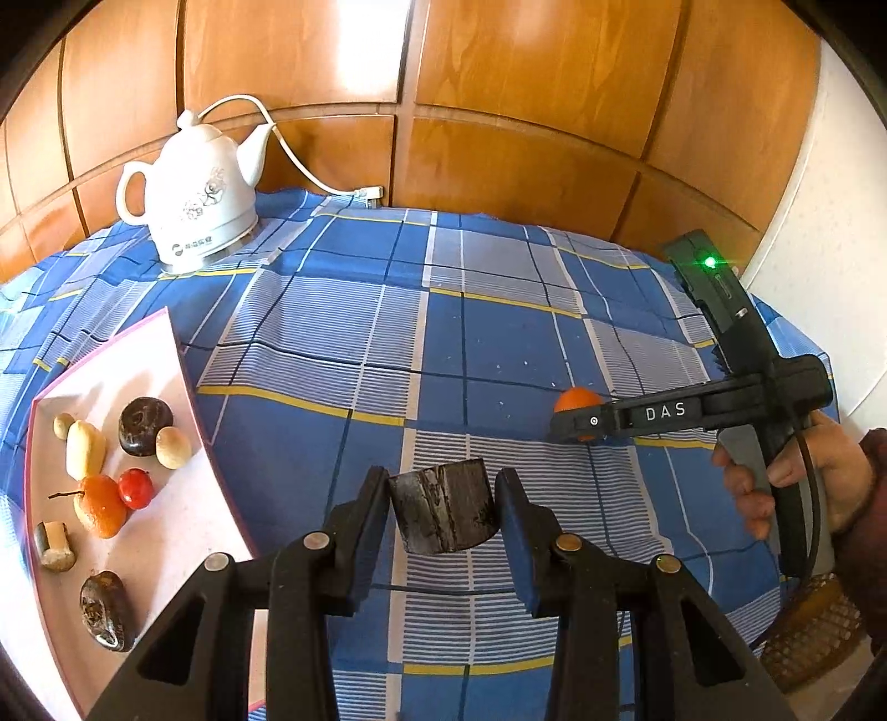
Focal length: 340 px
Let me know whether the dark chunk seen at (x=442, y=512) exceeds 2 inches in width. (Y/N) N
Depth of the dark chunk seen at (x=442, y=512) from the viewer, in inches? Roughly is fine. 4
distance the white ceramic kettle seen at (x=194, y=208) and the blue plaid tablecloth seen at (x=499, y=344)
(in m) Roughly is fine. 0.36
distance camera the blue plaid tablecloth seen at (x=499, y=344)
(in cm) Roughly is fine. 29
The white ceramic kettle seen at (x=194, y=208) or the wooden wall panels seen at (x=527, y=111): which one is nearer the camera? white ceramic kettle
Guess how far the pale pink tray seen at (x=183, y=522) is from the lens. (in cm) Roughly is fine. 15
